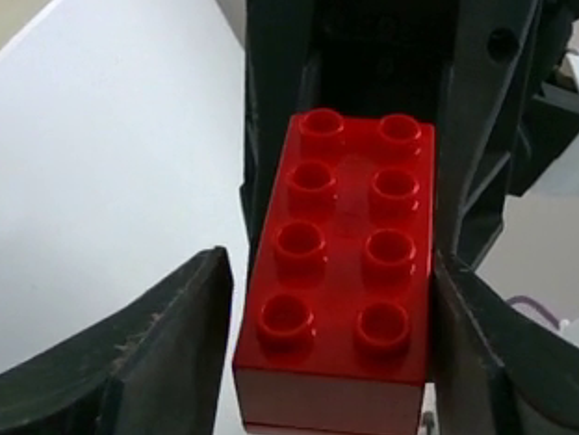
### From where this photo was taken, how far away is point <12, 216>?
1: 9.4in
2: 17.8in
2

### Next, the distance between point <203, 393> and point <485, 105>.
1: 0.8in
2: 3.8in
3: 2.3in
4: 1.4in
2

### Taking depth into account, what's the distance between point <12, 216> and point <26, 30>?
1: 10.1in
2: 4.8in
2

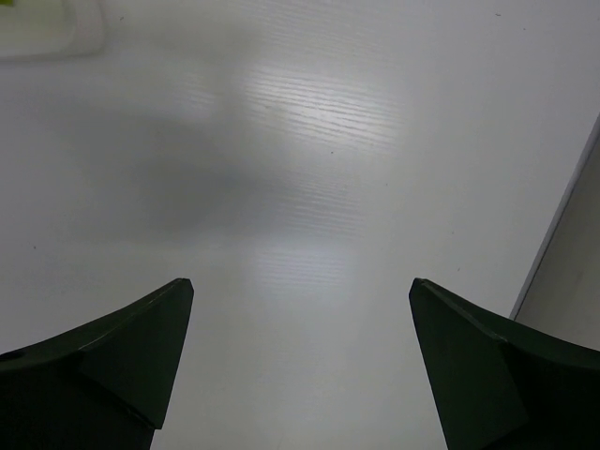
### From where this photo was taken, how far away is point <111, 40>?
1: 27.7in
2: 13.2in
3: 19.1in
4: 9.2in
4

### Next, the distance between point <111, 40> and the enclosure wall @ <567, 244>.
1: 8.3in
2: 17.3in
2

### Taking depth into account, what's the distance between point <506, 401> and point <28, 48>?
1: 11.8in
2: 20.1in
1

